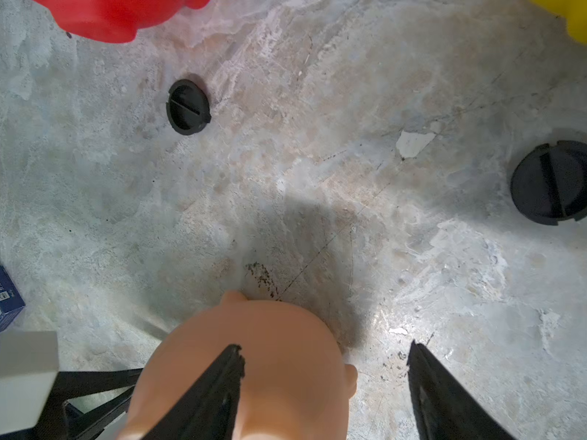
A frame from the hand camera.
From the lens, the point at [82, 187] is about 26.2 cm away.
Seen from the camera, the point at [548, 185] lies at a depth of 11.1 cm.
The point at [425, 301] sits 15.0 cm from the camera.
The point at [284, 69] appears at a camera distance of 16.0 cm.
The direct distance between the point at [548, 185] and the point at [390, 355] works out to 13.2 cm.
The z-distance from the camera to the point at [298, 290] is 18.5 cm.
